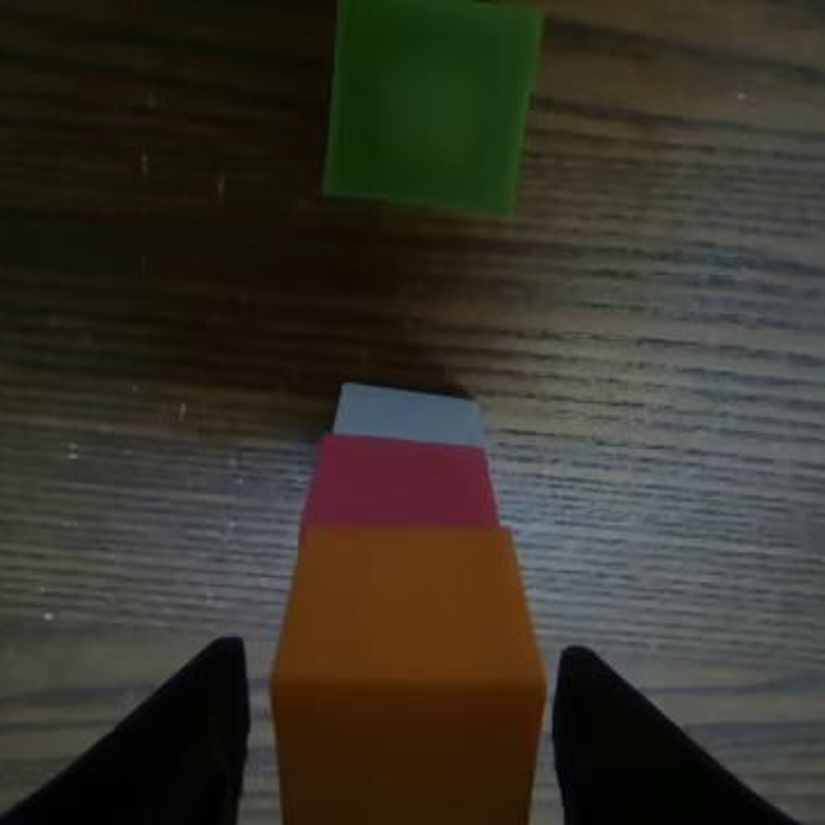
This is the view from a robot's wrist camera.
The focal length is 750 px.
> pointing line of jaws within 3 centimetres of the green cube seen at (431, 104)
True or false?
False
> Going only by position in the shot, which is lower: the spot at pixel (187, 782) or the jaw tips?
The spot at pixel (187, 782)
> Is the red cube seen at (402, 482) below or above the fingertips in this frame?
Above
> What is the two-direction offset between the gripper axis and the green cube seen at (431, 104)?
Right: 0.3 centimetres, up: 6.8 centimetres
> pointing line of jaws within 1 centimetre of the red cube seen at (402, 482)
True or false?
False
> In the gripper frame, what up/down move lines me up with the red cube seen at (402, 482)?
Up: 2.0 centimetres
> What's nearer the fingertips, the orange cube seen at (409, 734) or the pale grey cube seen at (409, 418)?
The orange cube
